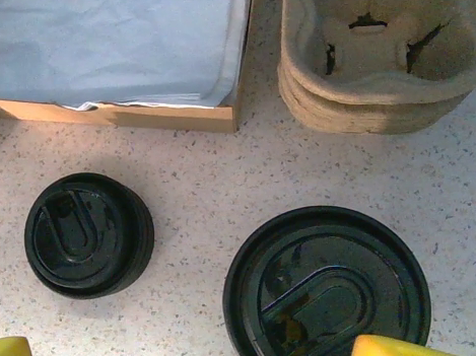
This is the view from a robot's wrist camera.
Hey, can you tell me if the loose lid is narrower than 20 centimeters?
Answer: yes
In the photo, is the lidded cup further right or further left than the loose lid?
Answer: right
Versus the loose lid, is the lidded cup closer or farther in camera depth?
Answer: closer
